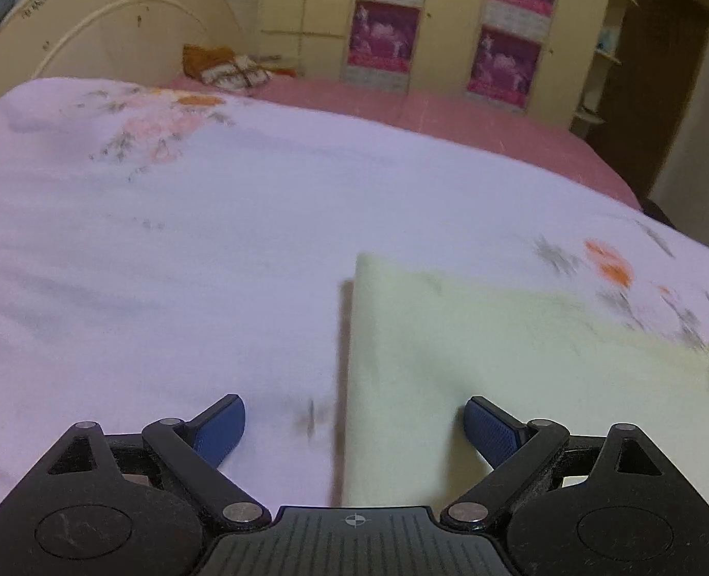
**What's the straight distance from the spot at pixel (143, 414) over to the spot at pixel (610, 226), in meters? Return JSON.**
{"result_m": 0.376}

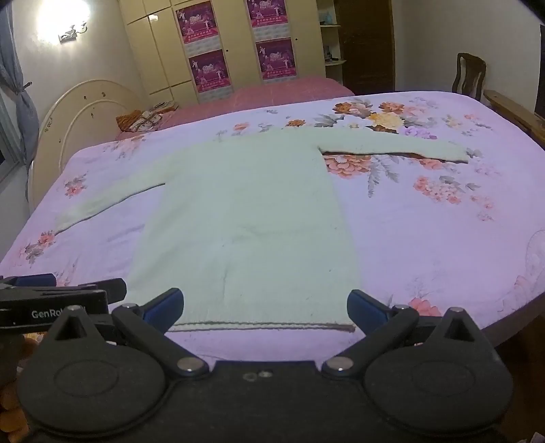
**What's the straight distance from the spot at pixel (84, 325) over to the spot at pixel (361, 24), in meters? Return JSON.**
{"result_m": 3.867}

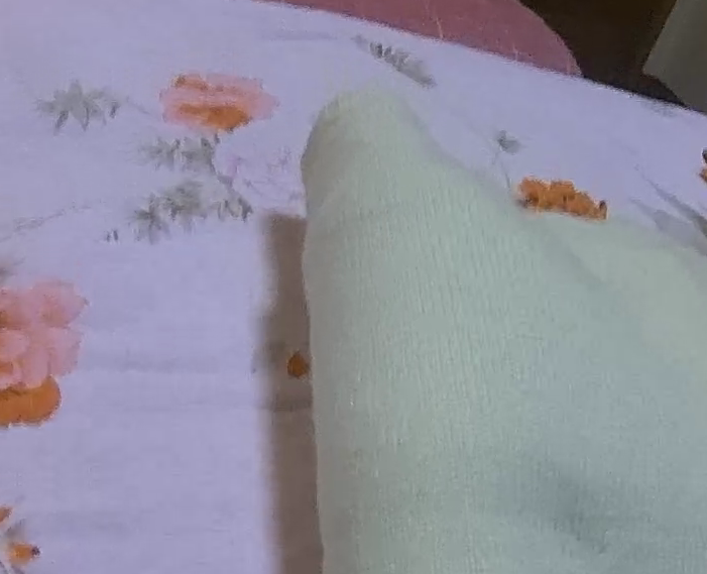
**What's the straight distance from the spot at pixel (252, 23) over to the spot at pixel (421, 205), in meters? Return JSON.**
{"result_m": 0.287}

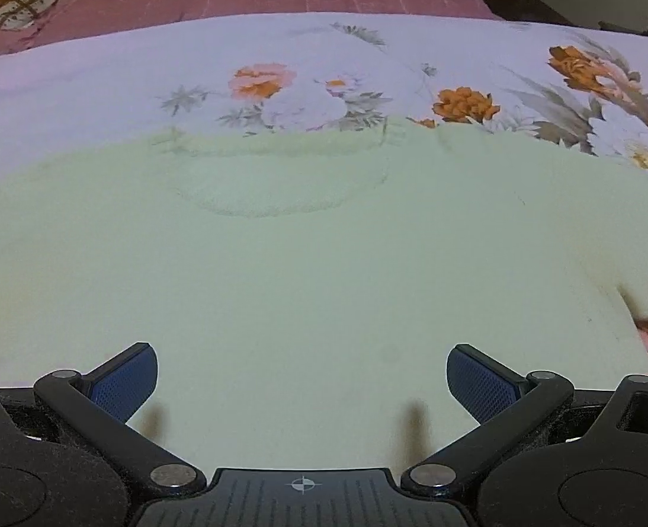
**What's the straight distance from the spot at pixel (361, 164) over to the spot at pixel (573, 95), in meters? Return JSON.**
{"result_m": 0.259}

